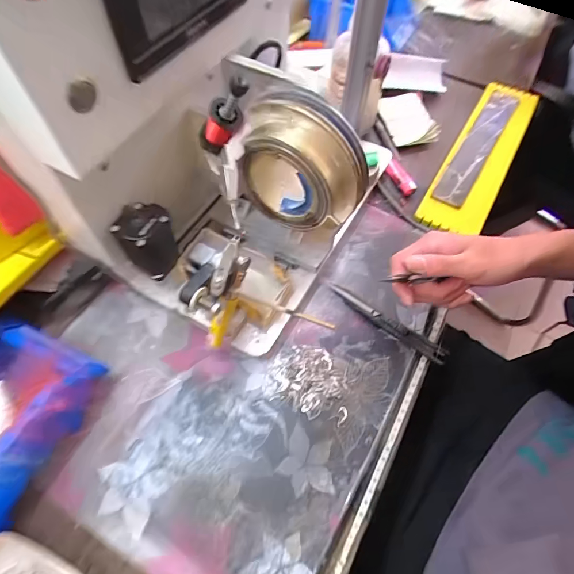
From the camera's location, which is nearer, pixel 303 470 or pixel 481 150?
pixel 303 470

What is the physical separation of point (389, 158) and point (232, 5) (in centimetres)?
29.8

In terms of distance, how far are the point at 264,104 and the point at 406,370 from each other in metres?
0.289

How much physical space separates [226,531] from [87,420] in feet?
0.556

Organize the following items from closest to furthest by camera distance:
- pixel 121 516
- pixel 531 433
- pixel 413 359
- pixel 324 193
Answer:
pixel 324 193
pixel 121 516
pixel 413 359
pixel 531 433

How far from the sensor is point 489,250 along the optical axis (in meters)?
0.326

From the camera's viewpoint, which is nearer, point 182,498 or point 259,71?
point 259,71

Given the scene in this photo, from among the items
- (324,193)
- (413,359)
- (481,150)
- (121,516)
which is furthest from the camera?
(481,150)

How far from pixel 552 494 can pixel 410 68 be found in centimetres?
59.6

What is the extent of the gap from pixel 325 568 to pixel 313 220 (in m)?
0.289

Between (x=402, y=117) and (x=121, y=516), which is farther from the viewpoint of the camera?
(x=402, y=117)

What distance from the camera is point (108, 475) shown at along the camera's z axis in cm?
33.9

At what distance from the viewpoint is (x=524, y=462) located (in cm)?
41.1

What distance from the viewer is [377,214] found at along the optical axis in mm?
494

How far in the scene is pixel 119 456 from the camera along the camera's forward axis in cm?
34.8

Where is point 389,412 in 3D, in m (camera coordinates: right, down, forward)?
(0.100, 0.123, 0.366)

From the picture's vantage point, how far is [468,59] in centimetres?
66.7

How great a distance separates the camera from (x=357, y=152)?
281 millimetres

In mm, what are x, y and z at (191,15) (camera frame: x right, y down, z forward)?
(-67, -190, 262)

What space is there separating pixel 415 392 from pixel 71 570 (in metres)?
0.331

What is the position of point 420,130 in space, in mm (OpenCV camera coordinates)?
(198, -231, 554)

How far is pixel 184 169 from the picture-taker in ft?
1.337

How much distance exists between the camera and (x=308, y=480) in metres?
0.339
